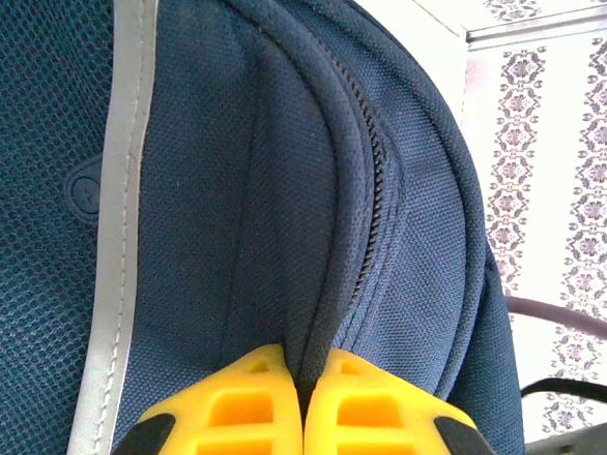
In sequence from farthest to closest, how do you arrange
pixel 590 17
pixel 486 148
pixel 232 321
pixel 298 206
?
pixel 486 148 → pixel 590 17 → pixel 232 321 → pixel 298 206

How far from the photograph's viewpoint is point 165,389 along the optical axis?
102 mm

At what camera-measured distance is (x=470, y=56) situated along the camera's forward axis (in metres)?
0.768

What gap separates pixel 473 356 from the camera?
11.6cm

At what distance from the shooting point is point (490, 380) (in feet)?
0.381

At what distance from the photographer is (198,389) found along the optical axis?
2.82 inches

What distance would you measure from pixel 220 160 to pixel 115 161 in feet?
0.077

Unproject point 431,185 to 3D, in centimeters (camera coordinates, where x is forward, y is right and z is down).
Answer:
(9.6, 3.0, -1.0)

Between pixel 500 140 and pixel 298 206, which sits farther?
pixel 500 140

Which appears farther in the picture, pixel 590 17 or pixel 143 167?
pixel 590 17

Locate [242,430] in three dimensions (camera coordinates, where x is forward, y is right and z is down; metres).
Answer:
(0.060, -0.009, 0.030)

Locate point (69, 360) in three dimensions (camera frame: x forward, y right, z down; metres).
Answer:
(0.098, -0.057, 0.032)

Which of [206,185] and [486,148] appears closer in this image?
[206,185]

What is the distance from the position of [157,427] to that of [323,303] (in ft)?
0.109

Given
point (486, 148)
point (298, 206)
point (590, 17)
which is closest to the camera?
point (298, 206)

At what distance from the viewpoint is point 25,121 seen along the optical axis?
0.301ft

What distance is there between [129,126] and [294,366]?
62 mm

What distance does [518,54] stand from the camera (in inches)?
28.14

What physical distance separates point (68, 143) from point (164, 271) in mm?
37

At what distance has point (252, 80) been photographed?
82 mm

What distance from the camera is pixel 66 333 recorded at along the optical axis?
3.85 inches

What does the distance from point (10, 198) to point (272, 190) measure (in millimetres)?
64

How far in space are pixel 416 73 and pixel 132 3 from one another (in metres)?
0.061
